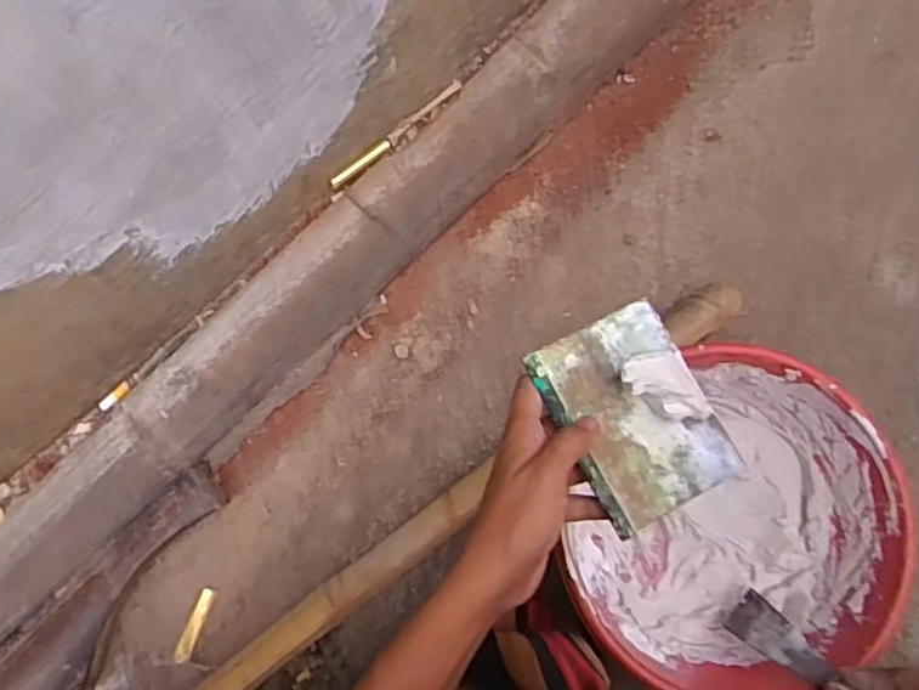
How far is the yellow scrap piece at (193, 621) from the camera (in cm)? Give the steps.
Endpoints: (210, 587), (178, 664)
True size ~ 6.8 cm
Size in pixels = sqrt((210 - 178)**2 + (664 - 587)**2) = 83 px
Focal length ~ 780 px
Depth = focal length * true size / size in pixels = 780 * 6.8 / 83 = 63.9 cm
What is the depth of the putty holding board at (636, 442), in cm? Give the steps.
Endpoints: (584, 327), (684, 504)
True size ~ 12.0 cm
Size in pixels = sqrt((684 - 584)**2 + (504 - 327)**2) = 203 px
Depth = focal length * true size / size in pixels = 780 * 12.0 / 203 = 46.1 cm
